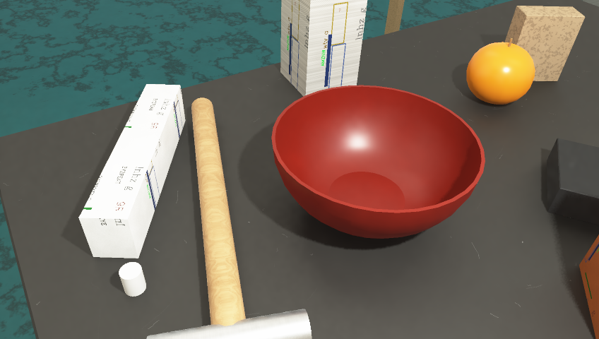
Please compute the straight-line distance between the bowl seen at 376,159 and the box seen at 545,37. Answer: 12.4 inches
Which is closer to where the photo was taken from, the bowl seen at 376,159 or the box seen at 545,37? Answer: the bowl
Give an estimate of the distance between the surface at 570,248 and the cap seen at 133,279. Answer: 14.8 inches
What's the camera's distance to the surface at 557,222? Answer: 17.8 inches
Work out how far the cap seen at 133,279 is from the camera's viewpoint. Answer: 14.2 inches
How much farther away does the surface at 272,48 sit than the surface at 214,258? Answer: 85.5 inches
Tell which is farther away: the surface at 227,68 or the surface at 570,248. Answer: the surface at 227,68
At what distance from the camera does the surface at 519,34 appear? Answer: 24.4 inches
